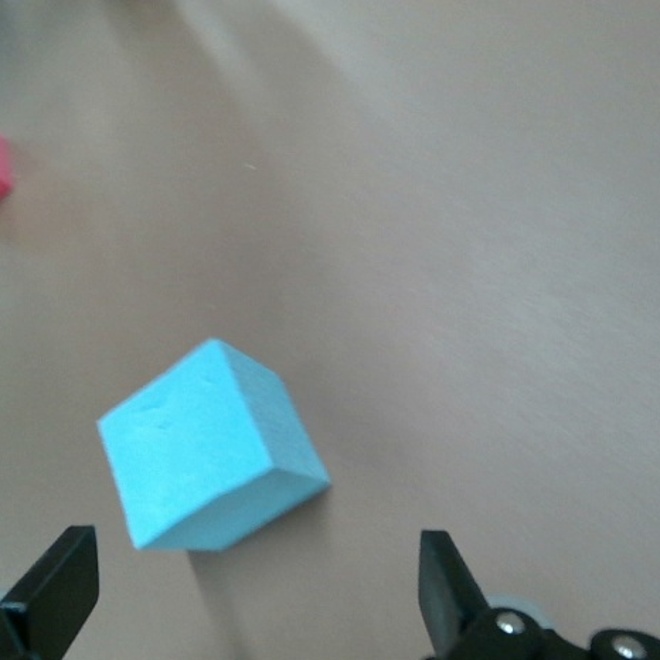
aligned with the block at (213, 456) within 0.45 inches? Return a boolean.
false
